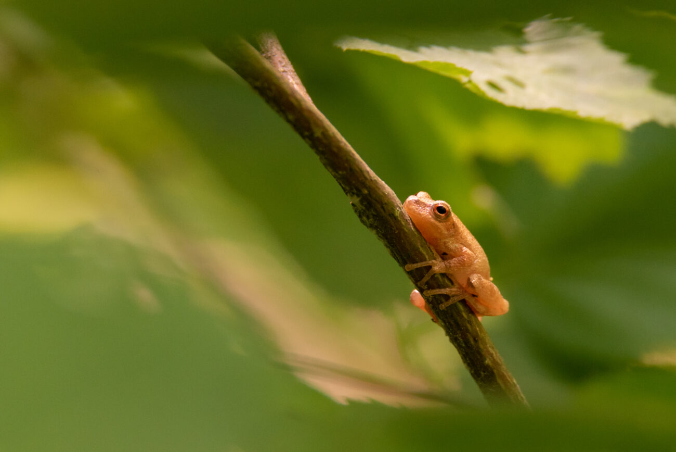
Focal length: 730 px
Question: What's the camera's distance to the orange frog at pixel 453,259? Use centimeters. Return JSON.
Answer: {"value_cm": 12.9}

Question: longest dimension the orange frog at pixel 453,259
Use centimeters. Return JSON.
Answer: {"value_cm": 2.5}

